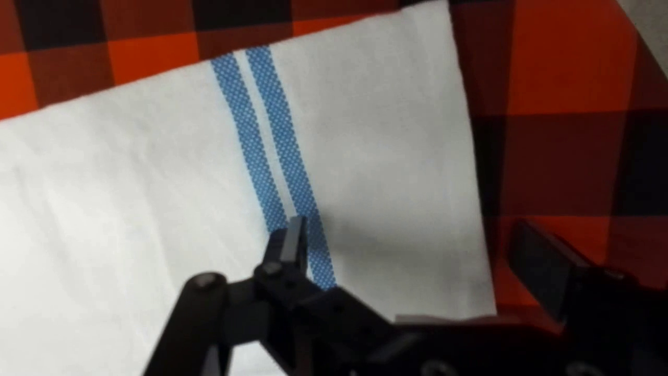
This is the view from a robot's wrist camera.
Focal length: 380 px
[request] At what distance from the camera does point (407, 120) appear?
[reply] 14.9 cm.
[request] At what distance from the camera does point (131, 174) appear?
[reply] 17.5 cm.
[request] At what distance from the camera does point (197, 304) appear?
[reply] 10.0 cm.
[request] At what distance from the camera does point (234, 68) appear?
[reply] 15.4 cm.
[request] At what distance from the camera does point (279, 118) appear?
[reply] 15.7 cm.
